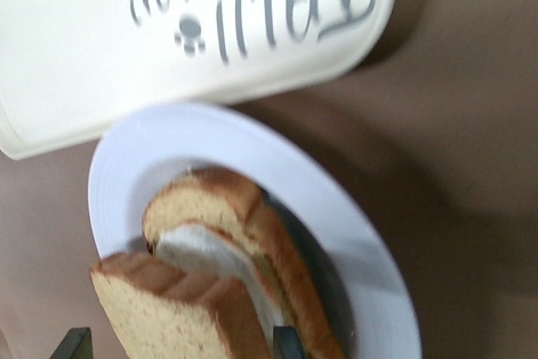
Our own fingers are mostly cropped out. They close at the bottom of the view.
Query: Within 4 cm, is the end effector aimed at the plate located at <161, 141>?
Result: no
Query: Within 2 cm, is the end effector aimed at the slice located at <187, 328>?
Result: yes
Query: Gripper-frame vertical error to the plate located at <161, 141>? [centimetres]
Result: It's 7 cm up in the gripper's frame.
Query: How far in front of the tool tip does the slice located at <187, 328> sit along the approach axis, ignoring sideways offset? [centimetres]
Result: That'd be 3 cm.
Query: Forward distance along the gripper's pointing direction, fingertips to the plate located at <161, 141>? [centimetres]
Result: Looks like 8 cm.
